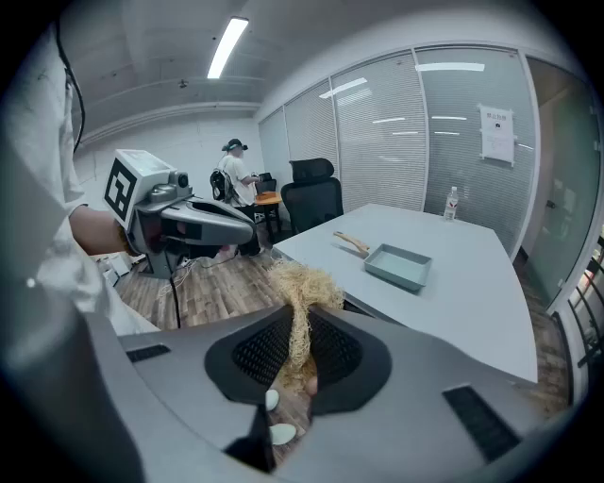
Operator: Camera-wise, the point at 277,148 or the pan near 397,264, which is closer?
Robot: the pan near 397,264
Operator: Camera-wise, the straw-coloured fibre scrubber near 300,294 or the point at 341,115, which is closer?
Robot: the straw-coloured fibre scrubber near 300,294
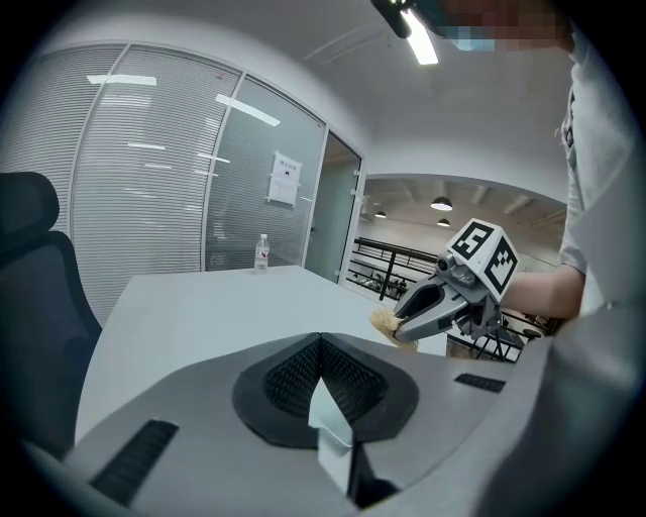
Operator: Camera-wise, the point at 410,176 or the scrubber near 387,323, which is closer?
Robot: the scrubber near 387,323
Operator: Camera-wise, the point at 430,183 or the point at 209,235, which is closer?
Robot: the point at 209,235
